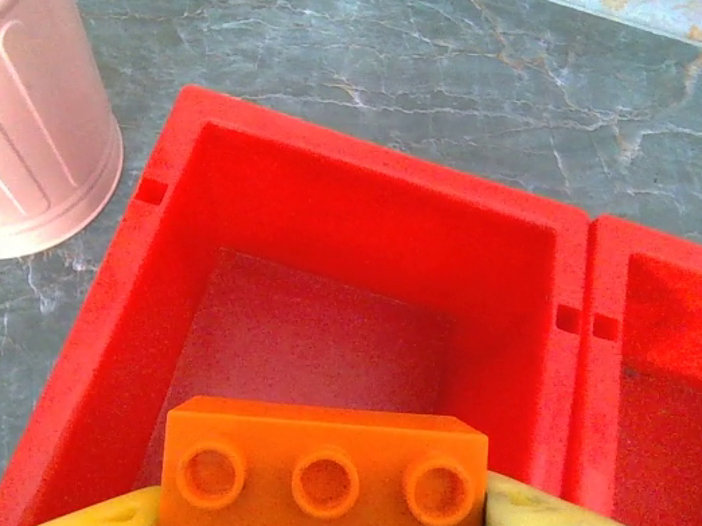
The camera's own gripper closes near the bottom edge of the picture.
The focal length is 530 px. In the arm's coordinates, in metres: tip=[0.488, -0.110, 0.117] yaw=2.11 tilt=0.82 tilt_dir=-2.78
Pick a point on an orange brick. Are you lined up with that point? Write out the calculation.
Orange brick: pixel (324, 521)
Where the gripper would land if lowered vertically: (321, 509)
Gap right in the image ≈ -0.002 m
Gap up in the image ≈ -0.002 m
Image right, in the arm's axes = (cos(yaw), sin(yaw)) = (cos(2.11), sin(2.11)) = (-0.513, 0.858)
Image up, in the arm's axes = (-sin(yaw), cos(yaw)) = (-0.858, -0.513)
Move = gap right · image right + gap up · image up = -0.002 · (-0.513, 0.858) + (-0.002) · (-0.858, -0.513) = (0.003, -0.001) m
Target = tip + move = (0.488, -0.110) + (0.003, -0.001) = (0.491, -0.111) m
Distance to move = √(0.003² + (-0.001)²) = 0.003 m
Lined up (within 0.02 m)? 0.003 < 0.02, so yes
